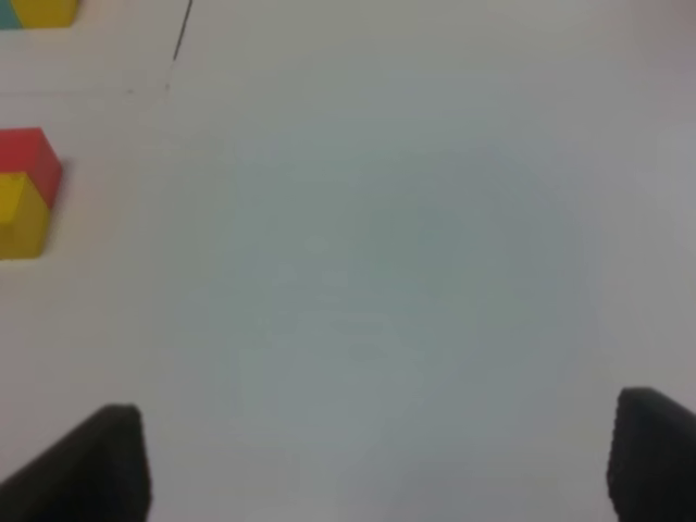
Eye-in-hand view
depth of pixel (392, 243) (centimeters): 43.5
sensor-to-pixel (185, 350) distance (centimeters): 39.0
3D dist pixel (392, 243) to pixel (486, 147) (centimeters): 11.3
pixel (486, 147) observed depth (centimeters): 48.6
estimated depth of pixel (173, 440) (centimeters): 35.9
